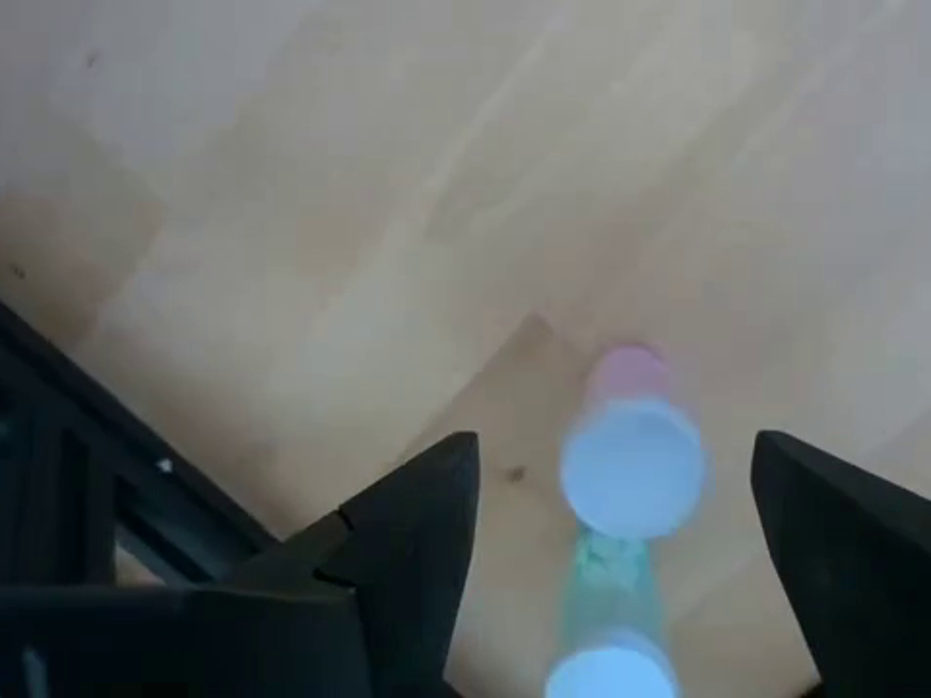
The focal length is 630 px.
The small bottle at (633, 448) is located 5 millimetres from the end effector's fingertips.
